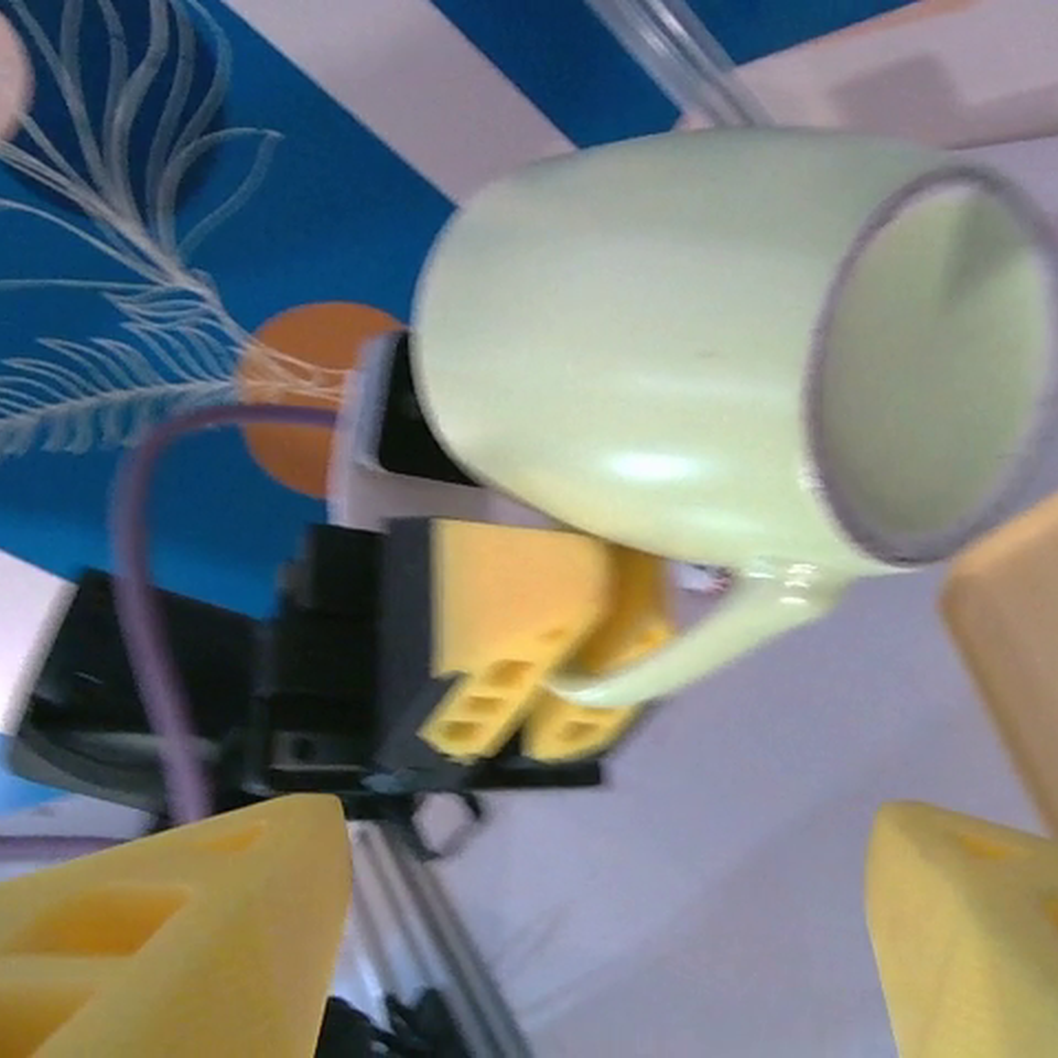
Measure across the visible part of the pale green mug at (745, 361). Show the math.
True size ~ 10.7 cm
Endpoints: (484, 482), (1045, 224)
Size in pixels = sqrt((1045 - 484)**2 + (482 - 224)**2) = 617 px
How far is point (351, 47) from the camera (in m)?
0.65
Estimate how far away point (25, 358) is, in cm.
59.9
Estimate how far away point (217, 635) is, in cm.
27.2
